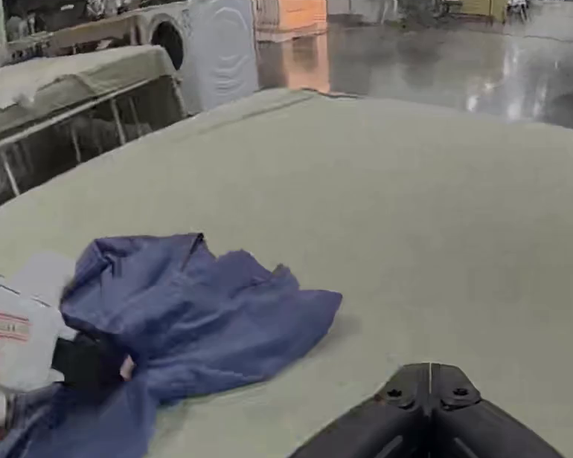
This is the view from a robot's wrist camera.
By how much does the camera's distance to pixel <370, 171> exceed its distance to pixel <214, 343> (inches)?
In this image, pixel <370, 171> is behind pixel <214, 343> by roughly 12.0 inches.
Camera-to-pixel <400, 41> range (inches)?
From the lens, pixel <400, 41> is about 197.9 inches away.
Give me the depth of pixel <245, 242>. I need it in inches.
The distance from the camera to pixel <245, 242> is 22.2 inches.
